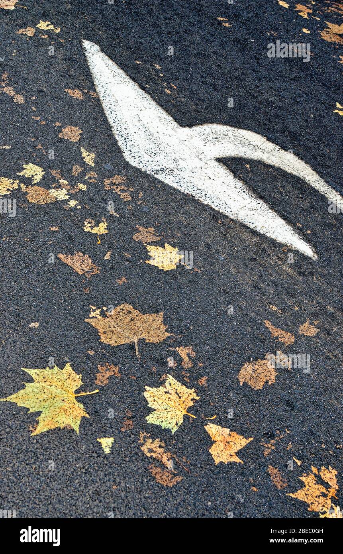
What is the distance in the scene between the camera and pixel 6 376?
199cm

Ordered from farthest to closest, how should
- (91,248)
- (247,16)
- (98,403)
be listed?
(247,16) → (91,248) → (98,403)

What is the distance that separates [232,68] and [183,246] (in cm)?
250

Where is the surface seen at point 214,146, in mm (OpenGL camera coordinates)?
(348, 1053, -3592)

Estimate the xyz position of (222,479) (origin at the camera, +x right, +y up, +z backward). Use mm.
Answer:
(217, -870, -1905)

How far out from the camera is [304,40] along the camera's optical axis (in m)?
4.96

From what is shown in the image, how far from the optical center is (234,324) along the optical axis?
8.21 ft

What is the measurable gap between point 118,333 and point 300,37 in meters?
4.37

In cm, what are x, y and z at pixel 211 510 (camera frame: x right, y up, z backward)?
(16, -95, -181)

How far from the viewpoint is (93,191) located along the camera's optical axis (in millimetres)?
2932

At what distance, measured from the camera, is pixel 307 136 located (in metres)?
3.97

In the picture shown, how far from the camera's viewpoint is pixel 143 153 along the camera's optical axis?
3359mm

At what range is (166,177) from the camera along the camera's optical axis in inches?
127

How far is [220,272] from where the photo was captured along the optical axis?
2.74m

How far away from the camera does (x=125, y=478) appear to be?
5.95 feet

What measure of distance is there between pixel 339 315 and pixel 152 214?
1.35 meters

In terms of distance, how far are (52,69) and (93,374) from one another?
9.15ft

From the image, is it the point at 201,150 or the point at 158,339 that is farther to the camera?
the point at 201,150

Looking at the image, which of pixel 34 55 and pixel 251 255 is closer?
pixel 251 255

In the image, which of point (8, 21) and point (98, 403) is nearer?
point (98, 403)

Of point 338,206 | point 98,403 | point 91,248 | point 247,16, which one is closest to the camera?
point 98,403

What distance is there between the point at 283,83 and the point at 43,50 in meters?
2.29

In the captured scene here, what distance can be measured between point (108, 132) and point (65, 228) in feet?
3.60
